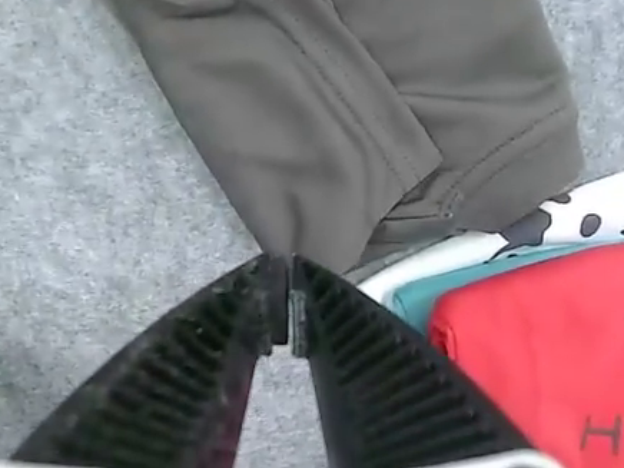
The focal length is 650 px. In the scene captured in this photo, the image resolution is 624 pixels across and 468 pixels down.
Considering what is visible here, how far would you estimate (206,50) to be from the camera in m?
0.228

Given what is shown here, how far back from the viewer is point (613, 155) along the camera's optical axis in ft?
0.886

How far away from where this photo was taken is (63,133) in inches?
9.19

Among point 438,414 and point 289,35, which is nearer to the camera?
point 438,414

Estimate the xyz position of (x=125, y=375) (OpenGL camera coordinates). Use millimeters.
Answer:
(-27, -21, -98)

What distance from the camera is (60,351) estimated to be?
0.882 feet

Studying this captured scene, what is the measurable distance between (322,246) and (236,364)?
15.6cm

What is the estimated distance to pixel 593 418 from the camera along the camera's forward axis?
0.277 metres

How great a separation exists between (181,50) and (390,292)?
122 mm

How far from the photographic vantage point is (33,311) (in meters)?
0.260

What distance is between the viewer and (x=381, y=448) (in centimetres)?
8.8

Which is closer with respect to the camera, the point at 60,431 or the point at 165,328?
the point at 60,431

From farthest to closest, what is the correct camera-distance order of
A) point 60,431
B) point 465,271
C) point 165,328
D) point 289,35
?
point 465,271, point 289,35, point 165,328, point 60,431

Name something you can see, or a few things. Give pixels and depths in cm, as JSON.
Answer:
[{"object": "olive shirt", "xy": [348, 40], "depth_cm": 23.4}, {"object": "red shirt", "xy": [606, 384], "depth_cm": 26.7}, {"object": "teal shirt", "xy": [445, 285], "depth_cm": 25.2}, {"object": "white spotted shirt", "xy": [591, 212], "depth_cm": 26.2}]

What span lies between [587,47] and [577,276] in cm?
8.9

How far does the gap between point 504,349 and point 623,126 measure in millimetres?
109

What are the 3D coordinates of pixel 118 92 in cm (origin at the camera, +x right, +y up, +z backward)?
(-6.9, 5.0, -23.0)

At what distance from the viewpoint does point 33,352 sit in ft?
0.877
